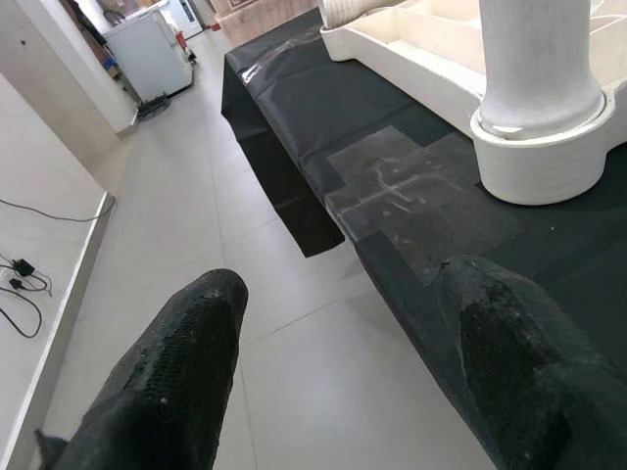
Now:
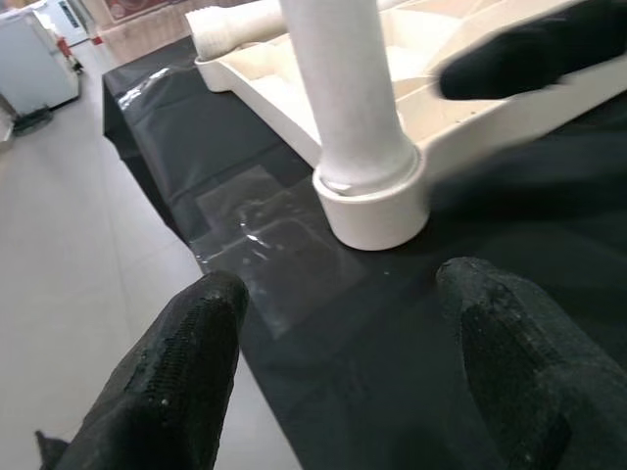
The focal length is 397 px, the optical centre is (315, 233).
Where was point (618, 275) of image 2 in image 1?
out of view
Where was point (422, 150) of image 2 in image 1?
[611, 91]
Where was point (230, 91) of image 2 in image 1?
[354, 59]
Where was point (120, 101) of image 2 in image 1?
[243, 75]
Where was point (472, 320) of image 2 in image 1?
on the gripper
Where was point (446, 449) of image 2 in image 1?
out of view
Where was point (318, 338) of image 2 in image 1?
hidden
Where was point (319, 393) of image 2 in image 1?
hidden
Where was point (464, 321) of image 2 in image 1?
on the gripper
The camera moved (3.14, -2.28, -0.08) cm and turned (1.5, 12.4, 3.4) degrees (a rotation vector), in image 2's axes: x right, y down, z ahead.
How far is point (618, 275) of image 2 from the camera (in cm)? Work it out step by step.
In image 1: out of view, so can't triangulate
Depth by eye: about 16.2 cm
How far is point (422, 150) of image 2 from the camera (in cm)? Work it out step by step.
In image 1: (611, 91)
Lens distortion: small
Corrected for the turn = (611, 91) rotated by (-1.5, -12.4, -3.4) degrees = (485, 106)
Shift in x = 485 - 422 = 63 px
Pixels from centre = 485 - 315 = 170 px
Depth = (focal length * move right - pixels from centre * move ahead) / shift = (397 * 3.14 - 170 * (-0.08)) / 63 = (1246.58 - (-13.6)) / 63 = 1260.18 / 63 = 20.0 cm
